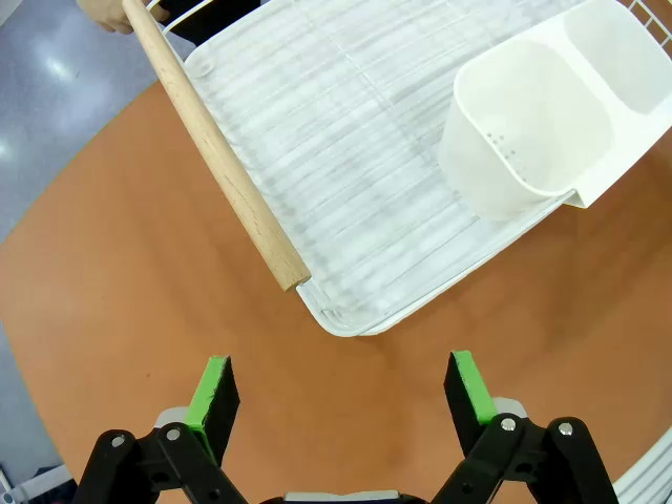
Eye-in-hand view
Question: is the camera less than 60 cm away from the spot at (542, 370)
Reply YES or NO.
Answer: YES.

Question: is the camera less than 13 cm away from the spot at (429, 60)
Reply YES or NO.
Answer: NO.

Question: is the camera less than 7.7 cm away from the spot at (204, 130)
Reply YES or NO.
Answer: NO.

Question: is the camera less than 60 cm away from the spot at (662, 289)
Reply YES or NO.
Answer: YES.

